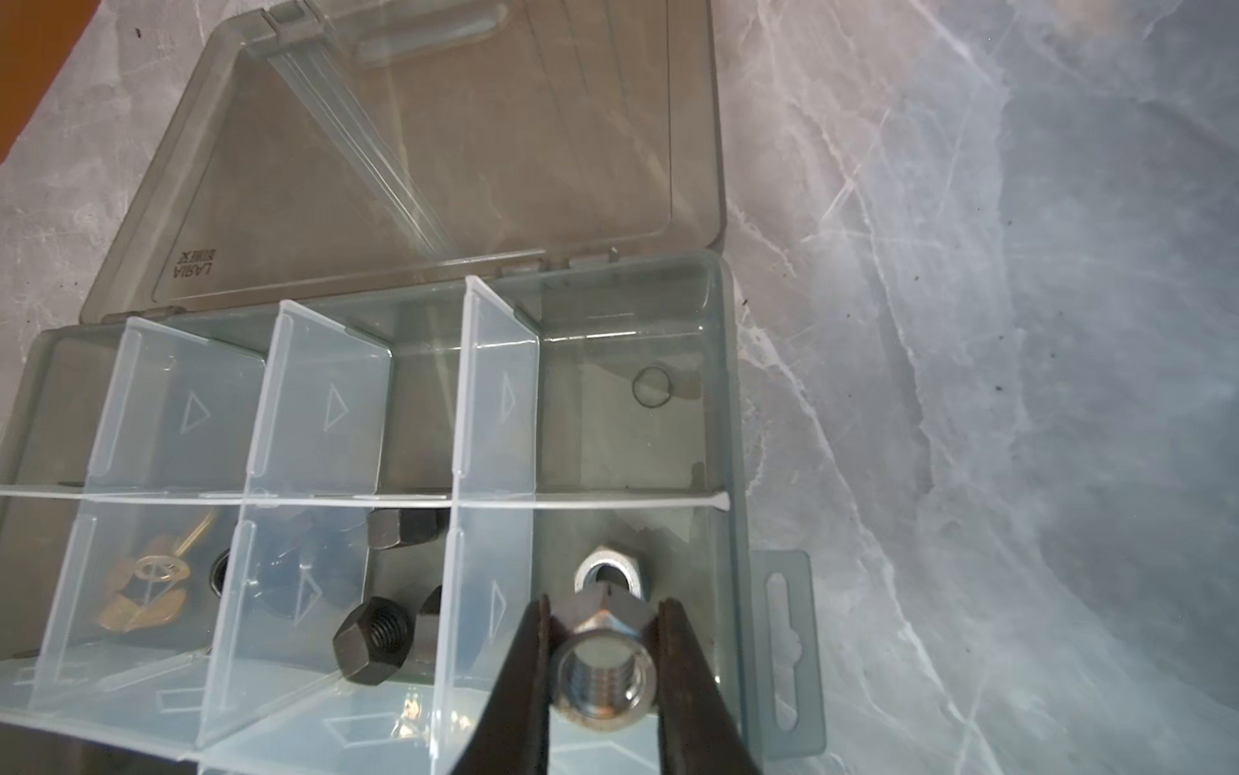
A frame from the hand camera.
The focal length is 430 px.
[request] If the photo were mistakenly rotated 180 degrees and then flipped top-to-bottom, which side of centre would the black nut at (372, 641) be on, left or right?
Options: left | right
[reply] right
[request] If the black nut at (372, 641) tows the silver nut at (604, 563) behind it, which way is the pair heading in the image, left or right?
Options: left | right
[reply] left
